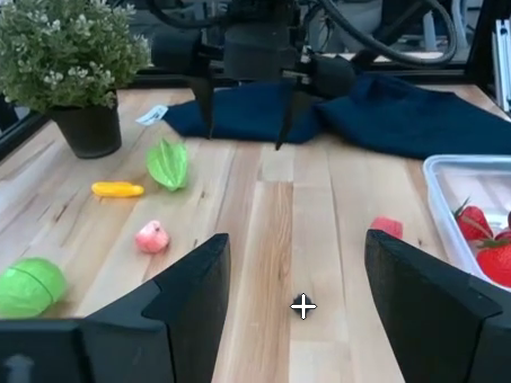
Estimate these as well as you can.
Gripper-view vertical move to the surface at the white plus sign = down
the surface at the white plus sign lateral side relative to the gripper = right
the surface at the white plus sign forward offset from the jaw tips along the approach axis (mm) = 142
